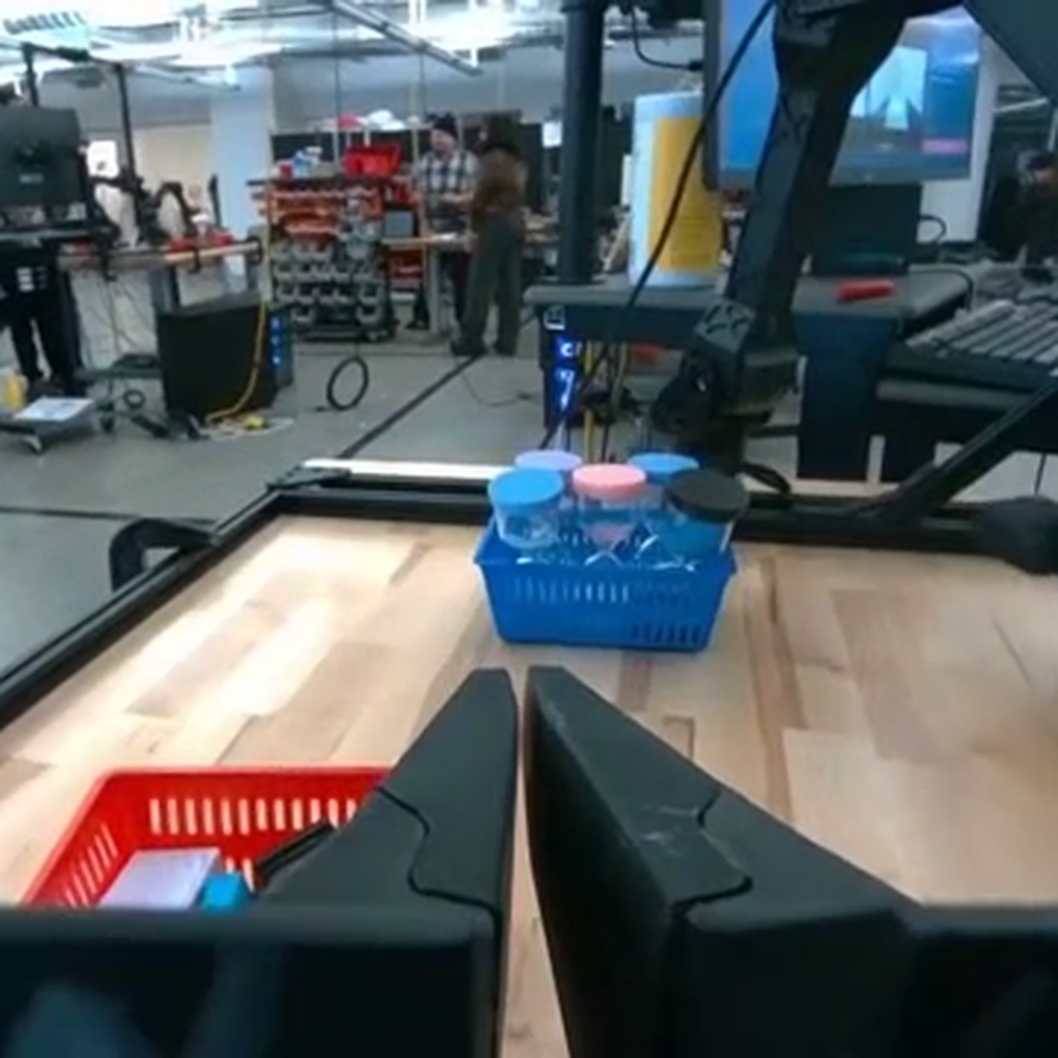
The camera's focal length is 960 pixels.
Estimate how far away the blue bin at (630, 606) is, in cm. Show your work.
Physical size ≈ 13.5 cm
Opposite edges: (486, 583), (717, 606)
Size in the image = sqrt((717 - 486)^2 + (606 - 583)^2) = 232 px
Depth = focal length * physical size / size in the image = 960 * 13.5 / 232 = 55.9 cm
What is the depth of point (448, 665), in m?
0.565
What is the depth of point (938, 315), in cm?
105.2
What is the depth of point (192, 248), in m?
4.749
